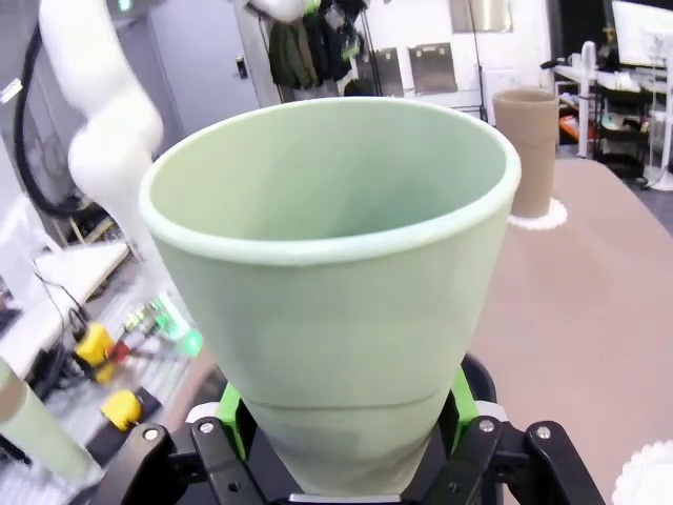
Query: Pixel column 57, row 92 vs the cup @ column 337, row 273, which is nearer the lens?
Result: the cup @ column 337, row 273
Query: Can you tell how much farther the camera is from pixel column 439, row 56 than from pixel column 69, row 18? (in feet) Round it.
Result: 10 ft
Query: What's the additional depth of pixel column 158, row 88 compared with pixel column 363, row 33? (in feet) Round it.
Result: 2 ft
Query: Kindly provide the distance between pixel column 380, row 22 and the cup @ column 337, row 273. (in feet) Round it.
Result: 13 ft
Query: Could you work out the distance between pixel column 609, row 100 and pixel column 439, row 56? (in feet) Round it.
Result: 6 ft
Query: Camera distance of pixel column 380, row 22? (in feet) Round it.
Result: 10 ft
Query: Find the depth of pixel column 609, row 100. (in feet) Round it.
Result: 6 ft
